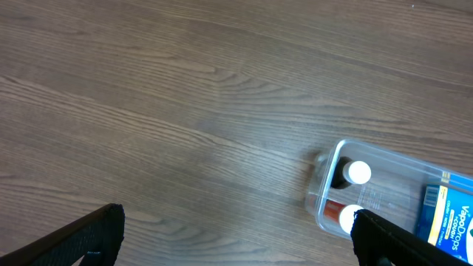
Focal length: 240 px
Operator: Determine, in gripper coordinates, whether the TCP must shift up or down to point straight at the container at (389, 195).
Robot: down
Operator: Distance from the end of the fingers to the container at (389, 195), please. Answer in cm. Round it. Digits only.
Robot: 43
